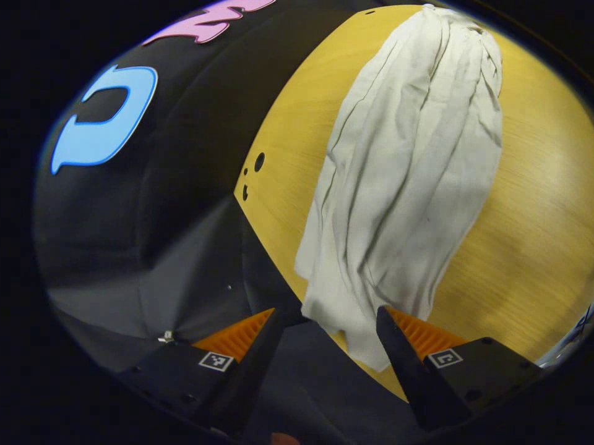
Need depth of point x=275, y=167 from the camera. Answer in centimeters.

39.1

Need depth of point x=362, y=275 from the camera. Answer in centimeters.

16.8

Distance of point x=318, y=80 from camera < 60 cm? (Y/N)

Y

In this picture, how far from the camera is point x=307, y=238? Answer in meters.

0.245

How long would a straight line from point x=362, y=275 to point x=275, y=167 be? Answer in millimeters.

308

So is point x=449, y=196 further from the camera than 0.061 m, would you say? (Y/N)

Y

